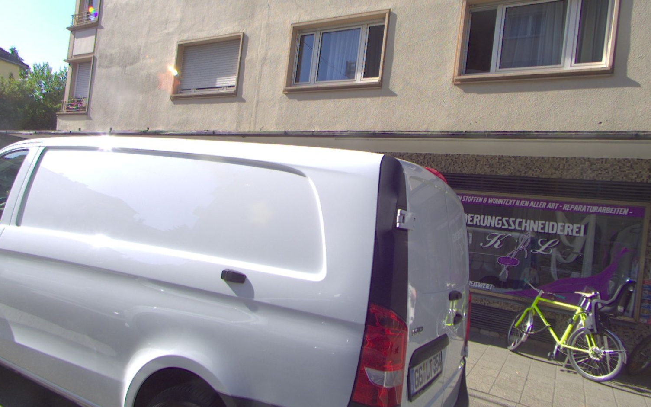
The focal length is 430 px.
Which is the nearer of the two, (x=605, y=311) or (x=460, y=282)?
(x=460, y=282)

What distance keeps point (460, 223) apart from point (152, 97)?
37.0 feet

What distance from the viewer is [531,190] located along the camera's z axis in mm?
7010

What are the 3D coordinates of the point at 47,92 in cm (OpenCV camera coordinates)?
(-2847, -1089, 4314)

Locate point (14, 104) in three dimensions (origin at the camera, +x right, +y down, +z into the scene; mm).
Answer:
(-24928, -7593, 33615)

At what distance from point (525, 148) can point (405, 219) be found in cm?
563

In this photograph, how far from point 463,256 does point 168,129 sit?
1046 cm

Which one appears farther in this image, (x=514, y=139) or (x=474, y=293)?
(x=514, y=139)

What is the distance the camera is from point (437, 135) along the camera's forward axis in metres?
6.60

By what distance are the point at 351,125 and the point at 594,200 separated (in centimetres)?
432

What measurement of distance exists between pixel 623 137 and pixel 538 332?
10.6 feet

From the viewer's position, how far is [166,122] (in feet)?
37.3

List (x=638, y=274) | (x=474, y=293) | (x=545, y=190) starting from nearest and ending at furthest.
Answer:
1. (x=474, y=293)
2. (x=638, y=274)
3. (x=545, y=190)

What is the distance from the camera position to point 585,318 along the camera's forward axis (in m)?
5.71

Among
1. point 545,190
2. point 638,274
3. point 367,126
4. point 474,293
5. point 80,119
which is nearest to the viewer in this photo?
point 474,293

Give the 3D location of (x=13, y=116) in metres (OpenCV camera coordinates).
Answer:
(-24.21, -6.50, 32.45)

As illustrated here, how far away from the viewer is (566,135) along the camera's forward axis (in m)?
5.74

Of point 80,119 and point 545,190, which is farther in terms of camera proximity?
point 80,119

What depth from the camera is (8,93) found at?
3282 cm

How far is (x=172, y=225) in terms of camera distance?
220 cm

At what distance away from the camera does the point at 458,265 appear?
7.19 feet

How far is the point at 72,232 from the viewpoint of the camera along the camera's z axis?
8.36 ft

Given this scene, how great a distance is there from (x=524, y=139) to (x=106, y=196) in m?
5.51
